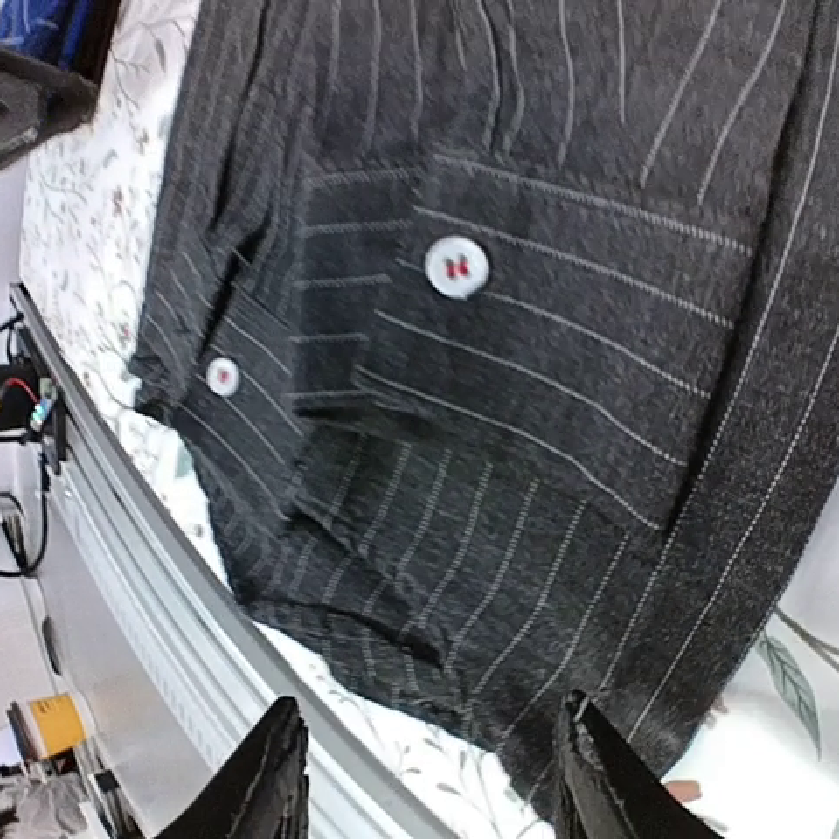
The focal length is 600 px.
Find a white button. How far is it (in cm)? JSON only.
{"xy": [458, 266], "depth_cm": 11.1}
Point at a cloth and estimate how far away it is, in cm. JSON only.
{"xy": [630, 420], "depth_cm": 9.3}
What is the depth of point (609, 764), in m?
0.07
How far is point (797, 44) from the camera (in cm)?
6.6
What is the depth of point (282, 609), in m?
0.16
